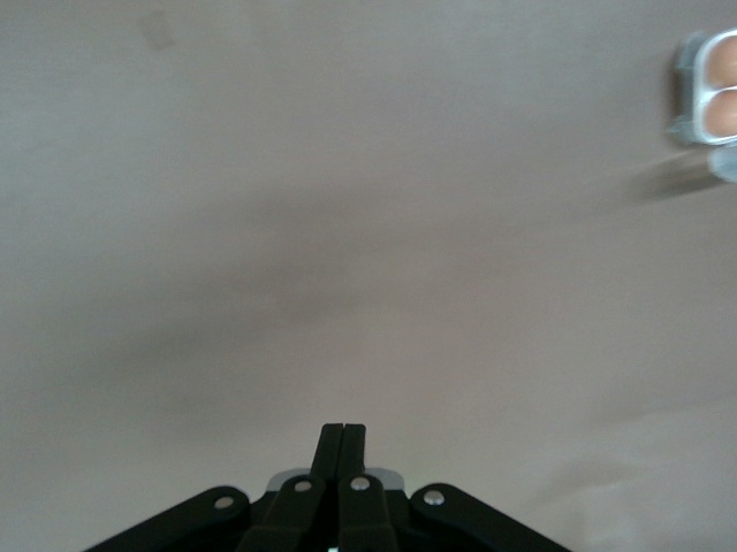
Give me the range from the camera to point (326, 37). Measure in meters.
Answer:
0.414
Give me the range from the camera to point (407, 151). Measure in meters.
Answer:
0.455
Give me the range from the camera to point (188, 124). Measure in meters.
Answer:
0.442
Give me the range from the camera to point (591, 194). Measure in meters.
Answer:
0.476
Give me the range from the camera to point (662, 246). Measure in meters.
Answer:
0.500
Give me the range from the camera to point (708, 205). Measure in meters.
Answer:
0.482
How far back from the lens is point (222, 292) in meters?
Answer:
0.512
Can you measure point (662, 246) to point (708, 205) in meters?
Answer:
0.061
